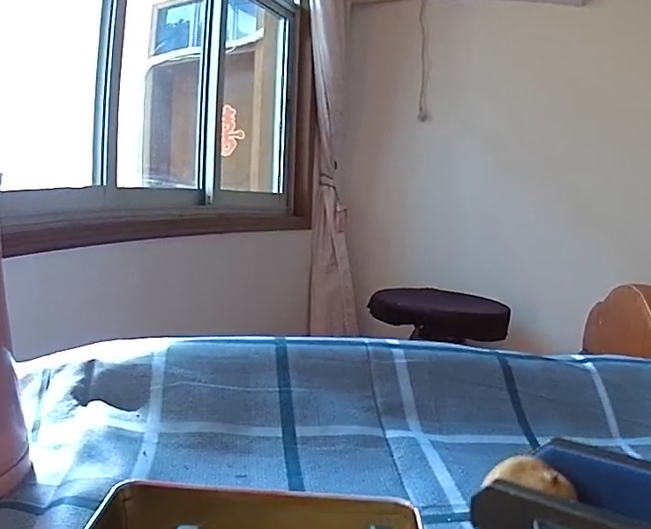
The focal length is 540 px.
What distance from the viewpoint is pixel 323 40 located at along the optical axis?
234.9cm

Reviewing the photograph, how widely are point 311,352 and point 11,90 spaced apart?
1155 millimetres

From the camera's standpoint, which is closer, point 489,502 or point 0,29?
point 489,502

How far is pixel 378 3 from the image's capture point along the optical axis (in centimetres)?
267.1

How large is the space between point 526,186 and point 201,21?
1617 mm

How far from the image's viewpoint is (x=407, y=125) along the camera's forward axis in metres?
2.682

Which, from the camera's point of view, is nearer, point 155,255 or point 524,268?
point 155,255

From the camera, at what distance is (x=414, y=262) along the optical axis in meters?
2.703

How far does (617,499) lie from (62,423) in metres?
0.391

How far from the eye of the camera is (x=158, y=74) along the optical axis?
5.582 ft

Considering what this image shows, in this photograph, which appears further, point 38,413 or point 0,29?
point 0,29

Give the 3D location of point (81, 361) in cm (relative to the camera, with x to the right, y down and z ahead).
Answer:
(-21.0, 7.6, 42.7)

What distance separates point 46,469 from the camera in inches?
12.92

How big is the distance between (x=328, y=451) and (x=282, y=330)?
2.029 metres

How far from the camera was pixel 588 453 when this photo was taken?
134 millimetres

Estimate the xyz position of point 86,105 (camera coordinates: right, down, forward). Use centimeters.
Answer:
(-65.8, -49.2, 140.5)

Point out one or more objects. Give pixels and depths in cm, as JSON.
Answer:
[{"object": "checked cloth", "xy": [320, 403], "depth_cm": 42.5}, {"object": "tin box", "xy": [267, 519], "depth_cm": 24.3}]

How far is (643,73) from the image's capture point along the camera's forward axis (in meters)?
2.217
